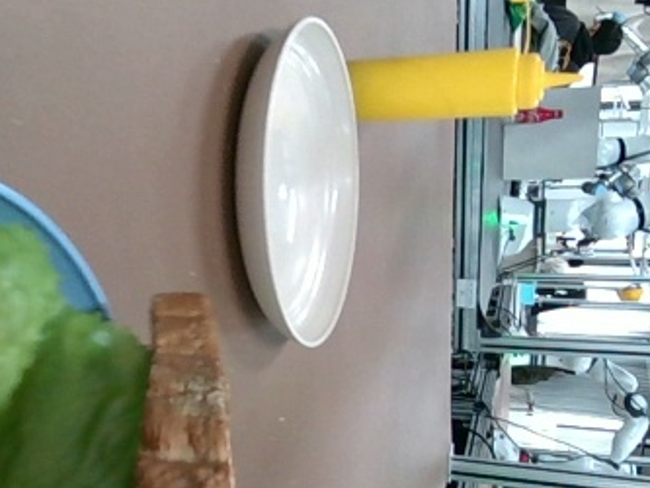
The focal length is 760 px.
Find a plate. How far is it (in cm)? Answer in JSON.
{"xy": [297, 162], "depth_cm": 49.3}
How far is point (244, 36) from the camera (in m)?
0.436
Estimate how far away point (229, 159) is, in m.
0.424
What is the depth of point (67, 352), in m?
0.197
